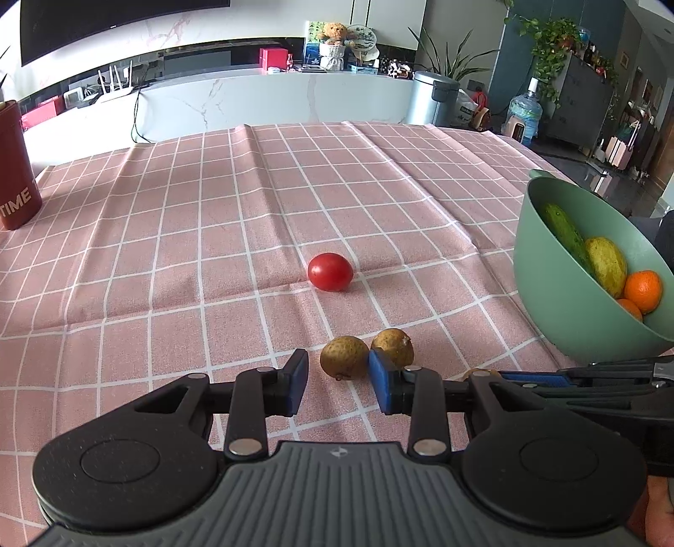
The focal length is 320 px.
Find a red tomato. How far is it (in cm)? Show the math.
Pixel: (330, 272)
Edges: (307, 272), (353, 272)
Span in the image = 353 - 307 = 46 px
Real span ≈ 3.1 cm
Depth = focal length * real span / span in the image = 320 * 3.1 / 46 = 21.6 cm
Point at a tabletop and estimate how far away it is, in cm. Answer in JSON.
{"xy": [177, 219], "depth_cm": 25.6}
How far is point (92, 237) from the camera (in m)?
0.227
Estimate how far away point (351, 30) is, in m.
1.359
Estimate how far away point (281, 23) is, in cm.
124.8
